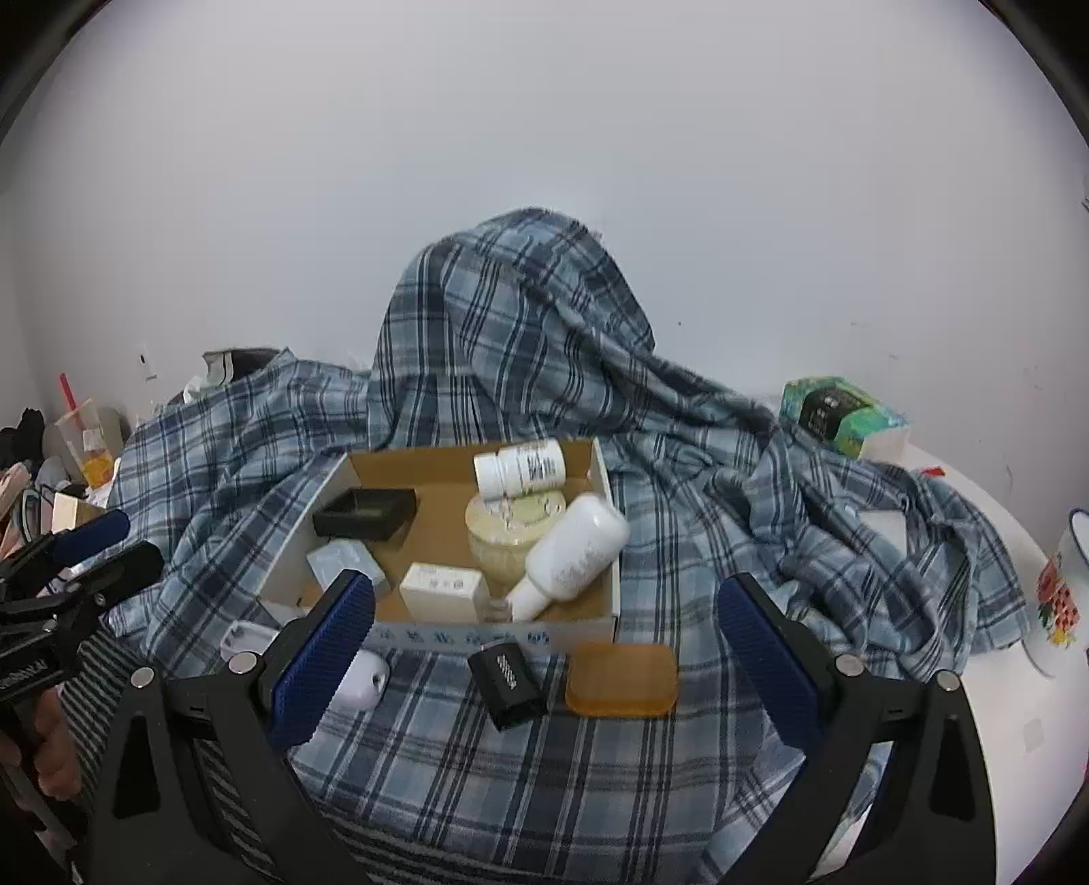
(1) Would the green tissue pack need a longer hook than the amber soap bar to pull it in to the camera?
Solution: yes
(2) Which side of the pill bottle seen at (521, 469), right or left, should a spoon go if it must sit between the pill bottle seen at (521, 469) and the green tissue pack in the picture?
Solution: right
(3) Would it be a mistake to describe the white bottle seen at (571, 544) as being to the right of the green tissue pack in this photo?
Solution: yes
(4) With +z pointing forward from the camera, does the black block seen at (507, 681) have the greater z coordinate compared with the green tissue pack?
Solution: no
(5) Pushing a blind up over this picture from the bottom, which disappears first: the pill bottle seen at (521, 469) or the amber soap bar?
Solution: the amber soap bar
